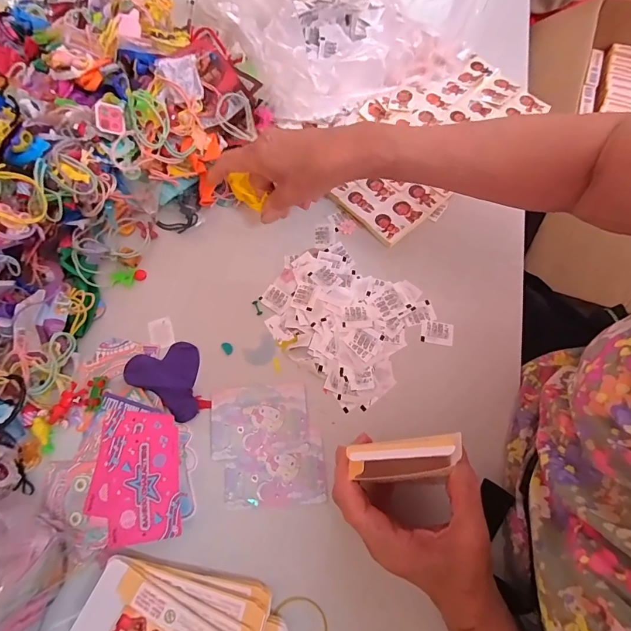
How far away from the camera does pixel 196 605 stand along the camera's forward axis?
0.28m

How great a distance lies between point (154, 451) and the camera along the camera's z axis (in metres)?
0.33

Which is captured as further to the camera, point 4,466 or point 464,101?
point 464,101

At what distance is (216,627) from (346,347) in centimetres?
23.8

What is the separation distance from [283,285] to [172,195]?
0.537 feet

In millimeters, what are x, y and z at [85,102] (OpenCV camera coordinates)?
(-246, -228, 403)

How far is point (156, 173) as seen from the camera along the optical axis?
1.335 ft

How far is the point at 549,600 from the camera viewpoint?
0.739 ft

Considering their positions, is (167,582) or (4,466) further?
(4,466)

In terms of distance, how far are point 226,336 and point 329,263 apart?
0.13 meters

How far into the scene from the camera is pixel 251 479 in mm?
334

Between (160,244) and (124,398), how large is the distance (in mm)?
170

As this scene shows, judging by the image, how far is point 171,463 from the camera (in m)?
0.33

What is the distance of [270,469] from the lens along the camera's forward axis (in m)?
0.34

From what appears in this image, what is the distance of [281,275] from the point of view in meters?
0.40

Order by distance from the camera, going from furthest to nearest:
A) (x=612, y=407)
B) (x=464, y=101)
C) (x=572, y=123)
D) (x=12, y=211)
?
1. (x=464, y=101)
2. (x=12, y=211)
3. (x=572, y=123)
4. (x=612, y=407)

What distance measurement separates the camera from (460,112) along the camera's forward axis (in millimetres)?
471

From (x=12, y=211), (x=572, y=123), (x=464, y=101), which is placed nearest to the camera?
(x=572, y=123)

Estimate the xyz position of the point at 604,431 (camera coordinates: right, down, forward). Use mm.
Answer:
(174, 70, 228)

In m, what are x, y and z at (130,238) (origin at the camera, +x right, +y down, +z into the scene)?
(-0.203, -0.085, 0.416)

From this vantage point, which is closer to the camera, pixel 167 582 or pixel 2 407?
pixel 167 582

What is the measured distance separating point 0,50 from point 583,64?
2.846ft

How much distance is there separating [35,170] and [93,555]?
0.35 m
